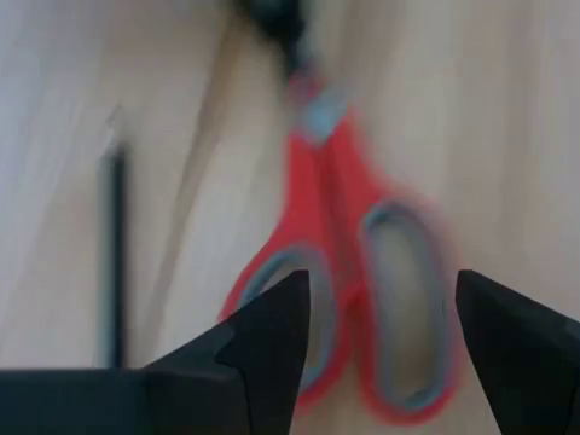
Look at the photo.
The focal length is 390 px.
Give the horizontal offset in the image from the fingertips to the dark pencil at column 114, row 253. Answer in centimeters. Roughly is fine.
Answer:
left 9 centimeters
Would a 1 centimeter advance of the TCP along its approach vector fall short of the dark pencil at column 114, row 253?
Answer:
yes
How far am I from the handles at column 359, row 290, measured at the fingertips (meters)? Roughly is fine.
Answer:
0.02 meters
